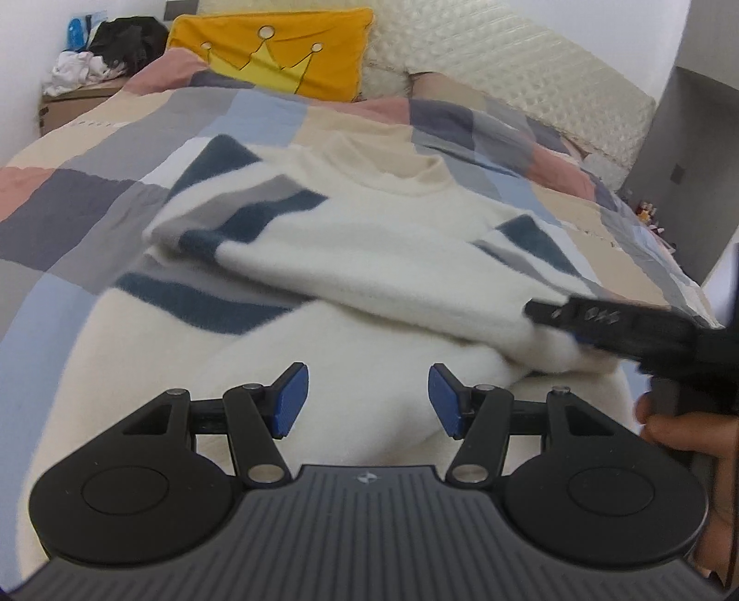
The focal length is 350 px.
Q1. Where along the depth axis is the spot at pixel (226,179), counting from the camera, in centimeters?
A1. I'd say 33.0cm.

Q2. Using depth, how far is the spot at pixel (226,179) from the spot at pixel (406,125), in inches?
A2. approx 23.9in

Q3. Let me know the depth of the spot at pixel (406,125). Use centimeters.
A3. Around 80.2cm.

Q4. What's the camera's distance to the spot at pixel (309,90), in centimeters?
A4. Roughly 89.6cm from the viewpoint.

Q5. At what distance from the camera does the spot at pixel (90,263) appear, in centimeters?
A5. Somewhere near 25.8cm.

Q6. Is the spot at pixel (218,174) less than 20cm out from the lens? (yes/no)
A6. No

